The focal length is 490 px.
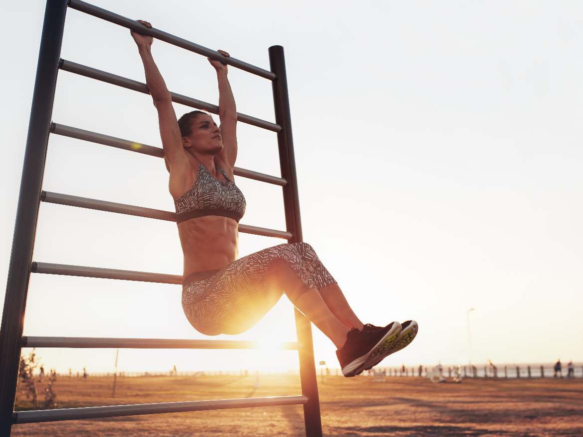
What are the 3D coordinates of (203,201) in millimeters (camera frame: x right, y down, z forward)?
(-419, -83, 2320)

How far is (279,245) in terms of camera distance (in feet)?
6.68

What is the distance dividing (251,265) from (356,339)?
1.67ft

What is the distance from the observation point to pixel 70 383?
1776 inches

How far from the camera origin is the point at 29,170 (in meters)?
1.79

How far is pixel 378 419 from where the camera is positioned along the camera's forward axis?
15.0 m

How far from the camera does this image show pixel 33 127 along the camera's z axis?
1.84m

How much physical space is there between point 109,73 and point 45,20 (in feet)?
1.01

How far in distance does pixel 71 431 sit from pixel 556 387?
26.7 m

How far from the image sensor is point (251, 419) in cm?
1626

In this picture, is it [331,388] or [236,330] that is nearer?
[236,330]

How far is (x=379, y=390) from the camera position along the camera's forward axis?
2933 cm

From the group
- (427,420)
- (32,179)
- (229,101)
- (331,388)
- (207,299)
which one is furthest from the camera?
(331,388)

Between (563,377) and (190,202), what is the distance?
1824 inches

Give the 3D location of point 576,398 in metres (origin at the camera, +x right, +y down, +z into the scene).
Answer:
(12.15, 7.70, 20.87)

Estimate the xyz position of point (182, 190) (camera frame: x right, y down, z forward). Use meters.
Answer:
(-0.53, -0.13, 2.37)

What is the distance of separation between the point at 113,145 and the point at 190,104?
54 cm

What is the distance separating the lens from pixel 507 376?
4221 cm

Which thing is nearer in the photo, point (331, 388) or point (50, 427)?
point (50, 427)

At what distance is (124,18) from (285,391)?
2864cm

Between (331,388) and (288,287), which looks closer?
(288,287)

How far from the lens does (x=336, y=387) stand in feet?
112

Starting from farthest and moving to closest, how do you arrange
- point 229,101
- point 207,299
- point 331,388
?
point 331,388, point 229,101, point 207,299
